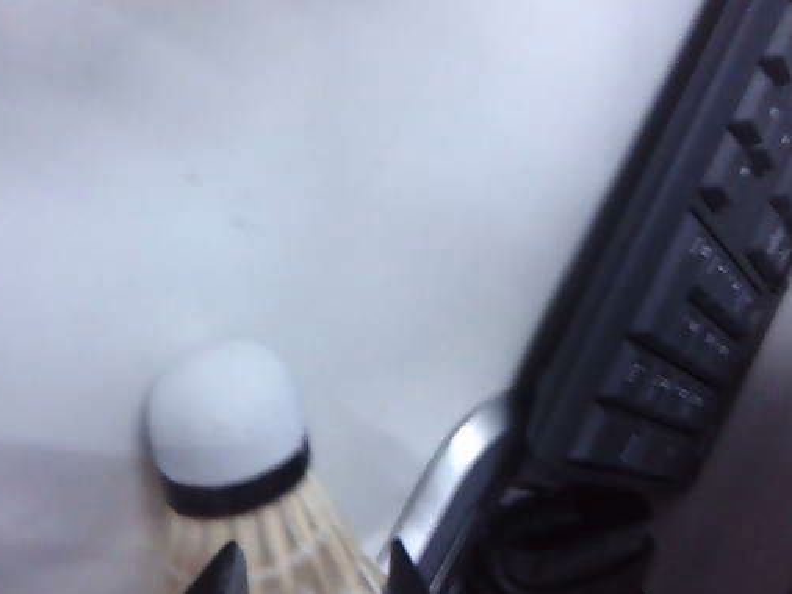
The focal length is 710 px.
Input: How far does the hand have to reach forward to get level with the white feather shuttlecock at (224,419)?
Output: 2.3 centimetres
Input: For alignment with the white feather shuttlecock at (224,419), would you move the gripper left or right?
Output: left
